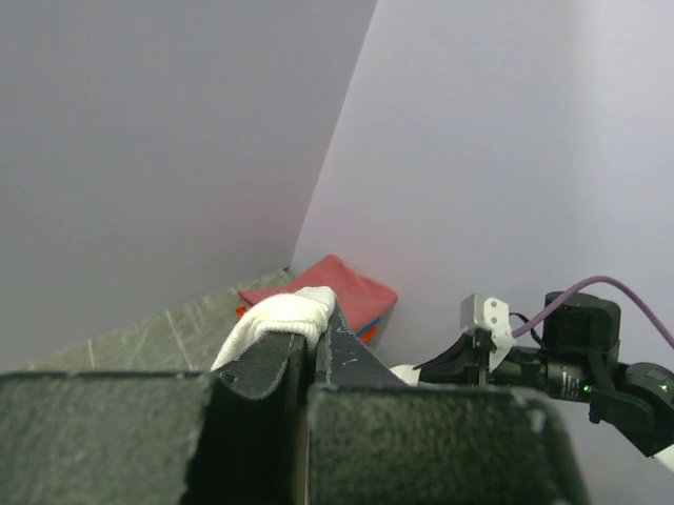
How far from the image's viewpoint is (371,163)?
873mm

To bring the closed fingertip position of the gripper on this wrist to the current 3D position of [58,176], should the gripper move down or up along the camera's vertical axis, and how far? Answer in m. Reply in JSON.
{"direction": "up", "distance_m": 0.121}

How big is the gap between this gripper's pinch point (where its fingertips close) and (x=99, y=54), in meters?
0.510

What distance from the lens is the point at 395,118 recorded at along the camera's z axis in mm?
813

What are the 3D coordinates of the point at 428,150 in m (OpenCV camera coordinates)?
(0.177, -0.200, 0.789)

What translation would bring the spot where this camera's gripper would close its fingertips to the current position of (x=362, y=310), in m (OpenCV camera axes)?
(0.062, 0.097, 0.703)

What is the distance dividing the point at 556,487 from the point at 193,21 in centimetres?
65.1

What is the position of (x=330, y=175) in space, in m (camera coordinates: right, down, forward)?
(-0.012, -0.184, 0.949)

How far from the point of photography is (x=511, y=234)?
2.394ft

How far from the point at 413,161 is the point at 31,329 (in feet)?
2.350

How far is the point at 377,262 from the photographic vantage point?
3.037 feet

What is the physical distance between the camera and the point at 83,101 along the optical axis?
0.506m

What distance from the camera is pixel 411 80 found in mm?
774

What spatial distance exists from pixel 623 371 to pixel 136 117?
0.677 m

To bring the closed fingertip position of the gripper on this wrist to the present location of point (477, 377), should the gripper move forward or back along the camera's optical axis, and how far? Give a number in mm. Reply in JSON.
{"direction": "forward", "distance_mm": 303}

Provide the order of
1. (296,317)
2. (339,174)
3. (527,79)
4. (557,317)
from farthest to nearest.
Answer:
(339,174) → (527,79) → (557,317) → (296,317)

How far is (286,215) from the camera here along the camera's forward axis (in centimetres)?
96.4

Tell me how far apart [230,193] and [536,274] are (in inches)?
22.73

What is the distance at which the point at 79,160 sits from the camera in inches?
21.38

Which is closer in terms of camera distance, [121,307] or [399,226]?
[121,307]

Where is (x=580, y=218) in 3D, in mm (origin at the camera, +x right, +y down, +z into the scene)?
(393, -59, 656)

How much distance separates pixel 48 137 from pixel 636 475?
3.399 ft

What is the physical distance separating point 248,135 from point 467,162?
399 mm

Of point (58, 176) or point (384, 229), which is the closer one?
point (58, 176)

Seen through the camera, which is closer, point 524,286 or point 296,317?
point 296,317

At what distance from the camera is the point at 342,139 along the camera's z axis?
35.60 inches

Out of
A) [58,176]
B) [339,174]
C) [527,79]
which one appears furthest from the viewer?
[339,174]
